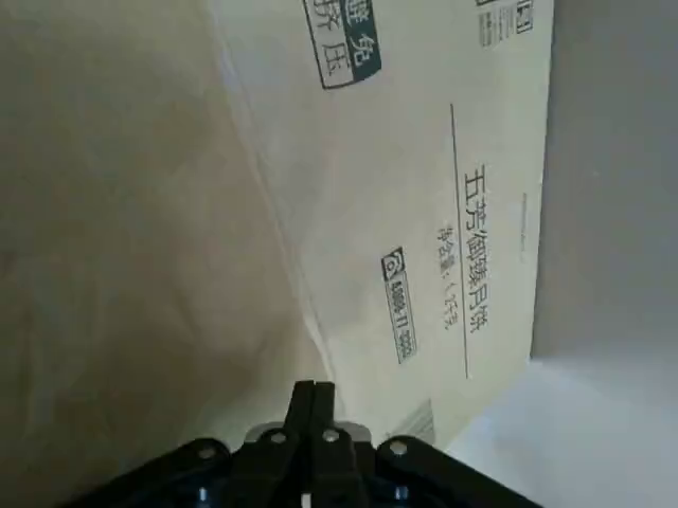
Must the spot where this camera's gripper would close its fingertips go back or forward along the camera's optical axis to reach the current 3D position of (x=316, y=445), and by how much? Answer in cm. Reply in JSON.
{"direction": "back", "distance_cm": 5.0}

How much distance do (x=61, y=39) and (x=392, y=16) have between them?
0.110 metres

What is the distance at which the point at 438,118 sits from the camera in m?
0.190

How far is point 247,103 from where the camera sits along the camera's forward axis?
0.445 ft

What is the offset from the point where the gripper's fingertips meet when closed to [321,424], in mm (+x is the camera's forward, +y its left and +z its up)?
(-39, -3, 6)

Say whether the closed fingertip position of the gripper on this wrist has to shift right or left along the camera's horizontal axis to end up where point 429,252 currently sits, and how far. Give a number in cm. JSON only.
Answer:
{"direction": "right", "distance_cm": 5.7}

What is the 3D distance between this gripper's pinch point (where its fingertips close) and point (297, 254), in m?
0.058

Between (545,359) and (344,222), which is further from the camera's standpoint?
(545,359)

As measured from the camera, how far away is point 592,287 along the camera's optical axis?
11.21 inches

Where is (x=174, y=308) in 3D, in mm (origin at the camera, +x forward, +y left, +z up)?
(143, 58, -18)

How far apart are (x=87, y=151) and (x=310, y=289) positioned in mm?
98

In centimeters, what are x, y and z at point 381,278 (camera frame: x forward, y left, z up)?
(20.5, -2.1, -1.2)

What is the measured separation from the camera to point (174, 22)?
4.61 inches

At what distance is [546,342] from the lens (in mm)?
343

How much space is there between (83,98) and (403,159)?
0.124 metres

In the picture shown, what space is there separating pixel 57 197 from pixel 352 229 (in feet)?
0.358

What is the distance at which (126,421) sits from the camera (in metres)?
0.142

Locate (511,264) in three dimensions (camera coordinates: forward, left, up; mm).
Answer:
(281, -117, -6)

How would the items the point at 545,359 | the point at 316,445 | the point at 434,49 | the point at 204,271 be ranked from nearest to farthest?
the point at 316,445
the point at 204,271
the point at 434,49
the point at 545,359

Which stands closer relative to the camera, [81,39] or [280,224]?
[81,39]

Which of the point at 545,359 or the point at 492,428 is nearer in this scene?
the point at 545,359

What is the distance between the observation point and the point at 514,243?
0.275 metres

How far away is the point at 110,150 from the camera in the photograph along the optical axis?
0.384ft

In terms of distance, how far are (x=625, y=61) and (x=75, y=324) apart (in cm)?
27.1

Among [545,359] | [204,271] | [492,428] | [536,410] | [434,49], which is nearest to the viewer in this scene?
[204,271]

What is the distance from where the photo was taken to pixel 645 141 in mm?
218

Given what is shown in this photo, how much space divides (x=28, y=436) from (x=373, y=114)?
0.528ft
